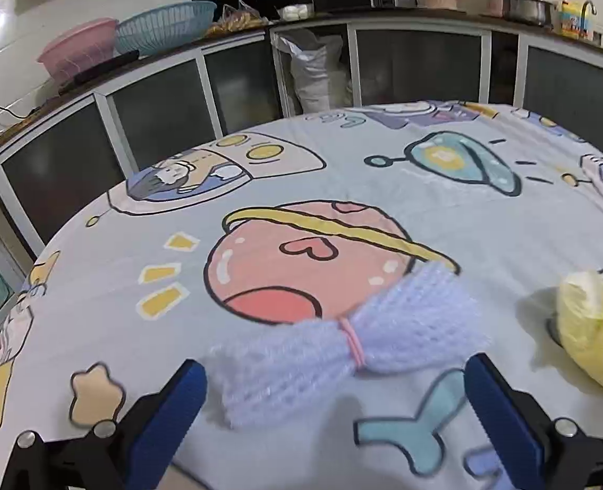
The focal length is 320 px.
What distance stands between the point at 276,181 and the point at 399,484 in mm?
299

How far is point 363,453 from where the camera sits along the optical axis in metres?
0.129

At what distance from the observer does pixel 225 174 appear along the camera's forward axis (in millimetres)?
375

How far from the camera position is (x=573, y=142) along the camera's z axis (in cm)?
37.7

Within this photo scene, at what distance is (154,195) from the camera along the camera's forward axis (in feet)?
1.185

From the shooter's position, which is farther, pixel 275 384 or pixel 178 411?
pixel 275 384

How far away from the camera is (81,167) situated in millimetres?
934

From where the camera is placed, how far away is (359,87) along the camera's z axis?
135.0cm

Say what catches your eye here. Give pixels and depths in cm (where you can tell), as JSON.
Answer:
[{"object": "pink band", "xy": [355, 341]}, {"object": "tabletop", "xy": [441, 228], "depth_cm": 24.5}]

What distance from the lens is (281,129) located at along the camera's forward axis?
0.470m

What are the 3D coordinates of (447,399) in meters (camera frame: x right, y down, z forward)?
(0.074, 0.080, 0.141)

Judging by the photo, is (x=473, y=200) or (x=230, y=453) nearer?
(x=230, y=453)

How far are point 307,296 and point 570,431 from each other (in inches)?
6.82

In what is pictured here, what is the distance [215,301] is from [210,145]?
331mm

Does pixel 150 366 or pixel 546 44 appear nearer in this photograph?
pixel 150 366

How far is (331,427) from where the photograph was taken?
143 millimetres

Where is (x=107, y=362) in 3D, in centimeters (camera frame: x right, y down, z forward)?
(-13.8, 7.8, 18.6)

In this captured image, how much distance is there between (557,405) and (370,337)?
11.6cm
